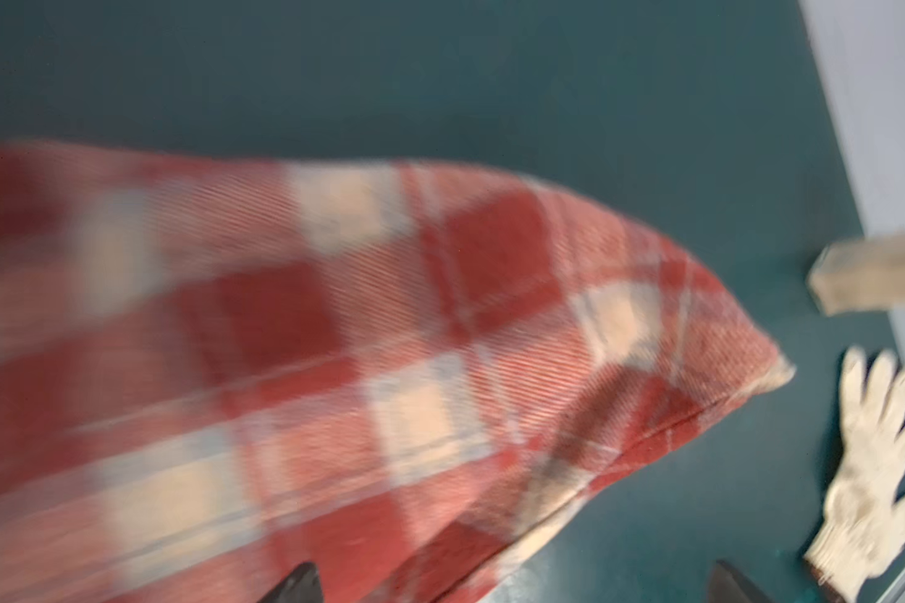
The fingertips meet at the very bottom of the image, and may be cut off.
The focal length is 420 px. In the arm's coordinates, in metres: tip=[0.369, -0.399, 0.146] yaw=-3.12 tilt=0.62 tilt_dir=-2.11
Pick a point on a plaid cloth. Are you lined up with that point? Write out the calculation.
Plaid cloth: pixel (256, 365)
Spot straight below the gripper: (426, 483)
Gap right in the picture ≈ -0.071 m
Gap up in the picture ≈ 0.052 m
Picture right, in the arm's axes = (cos(yaw), sin(yaw)) = (cos(-3.12), sin(-3.12)) = (-1.000, -0.022)
Picture up, in the arm's axes = (-sin(yaw), cos(yaw)) = (0.022, -1.000)
Move = gap right × picture right + gap up × picture up = -0.071 × (-1.000, -0.022) + 0.052 × (0.022, -1.000) = (0.072, -0.050) m
Target = tip + move = (0.369, -0.399) + (0.072, -0.050) = (0.441, -0.449) m
Distance to move = √(0.072² + (-0.050)²) = 0.088 m
Lined up (within 0.02 m)? 0.088 ≥ 0.02, so no
